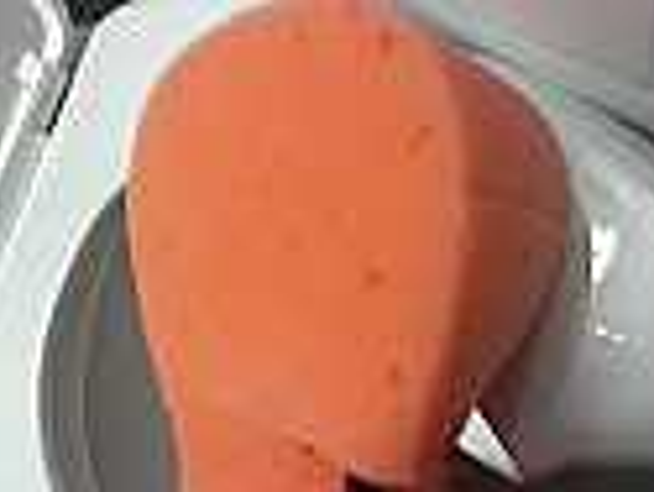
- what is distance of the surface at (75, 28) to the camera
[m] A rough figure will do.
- ~0.28 meters.
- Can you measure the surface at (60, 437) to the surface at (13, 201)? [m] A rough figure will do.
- ~0.15 meters.
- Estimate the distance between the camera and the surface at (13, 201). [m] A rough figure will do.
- ~0.29 meters.
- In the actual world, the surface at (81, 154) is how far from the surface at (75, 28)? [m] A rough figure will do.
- ~0.08 meters.
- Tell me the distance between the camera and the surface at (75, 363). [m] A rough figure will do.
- ~0.31 meters.
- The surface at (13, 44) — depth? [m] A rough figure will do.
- ~0.27 meters.
